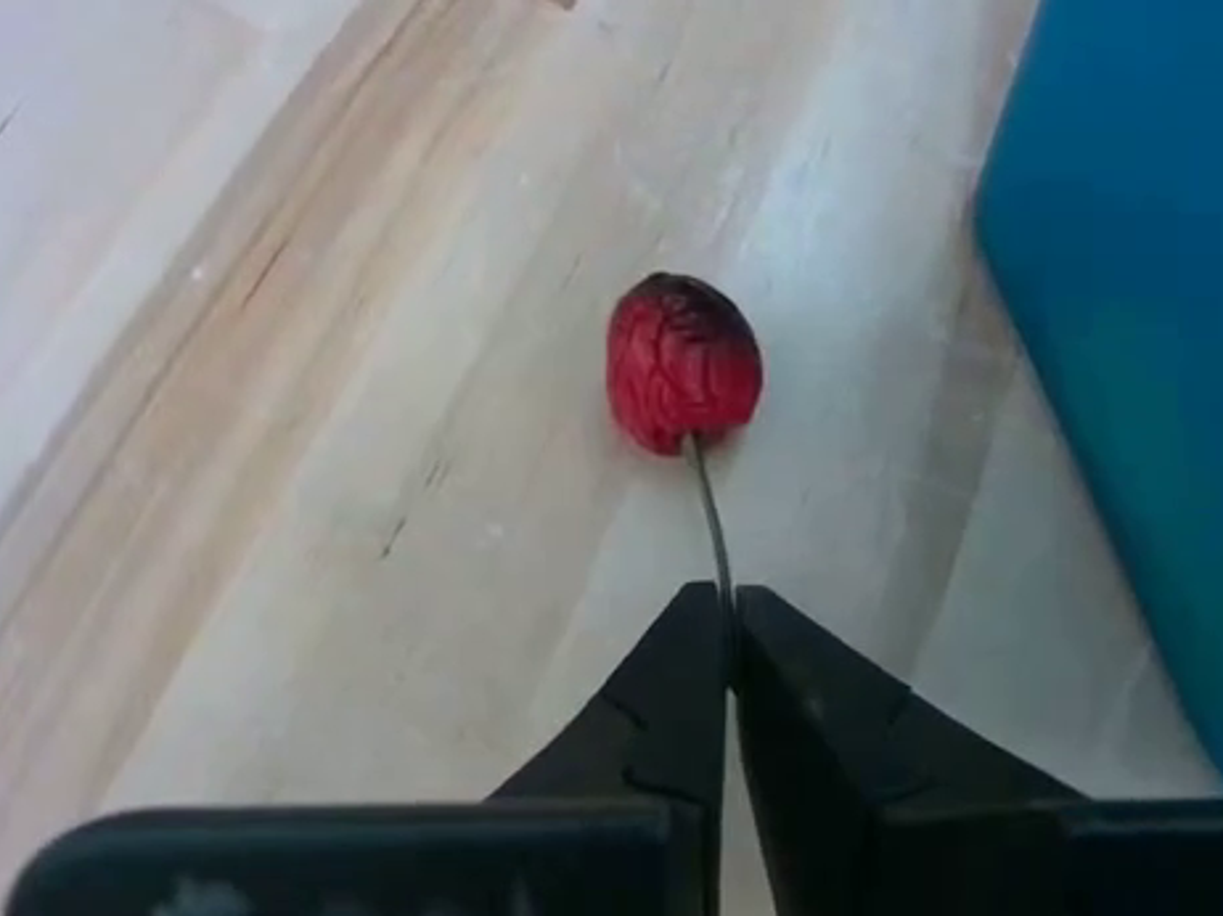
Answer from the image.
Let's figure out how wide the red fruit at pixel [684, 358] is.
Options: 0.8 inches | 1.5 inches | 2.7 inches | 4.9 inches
0.8 inches

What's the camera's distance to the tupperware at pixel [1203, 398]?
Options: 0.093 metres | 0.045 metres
0.093 metres

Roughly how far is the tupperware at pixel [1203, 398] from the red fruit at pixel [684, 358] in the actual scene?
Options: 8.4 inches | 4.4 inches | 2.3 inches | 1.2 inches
2.3 inches

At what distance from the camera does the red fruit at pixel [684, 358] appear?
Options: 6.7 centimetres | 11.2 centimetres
11.2 centimetres

